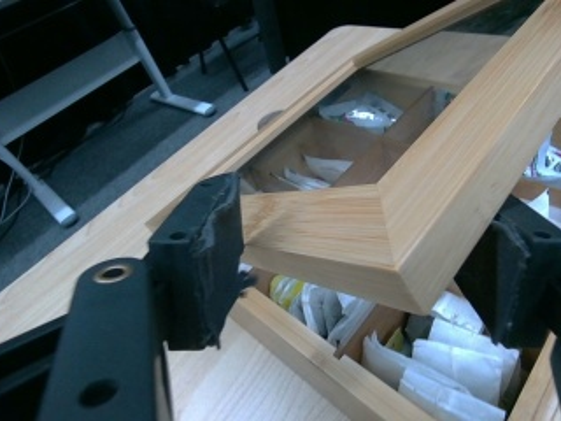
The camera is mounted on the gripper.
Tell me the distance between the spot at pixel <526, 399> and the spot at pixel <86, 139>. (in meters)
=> 2.27 m.
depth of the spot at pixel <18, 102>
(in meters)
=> 1.69 m.
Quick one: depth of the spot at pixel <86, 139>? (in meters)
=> 2.08 m.
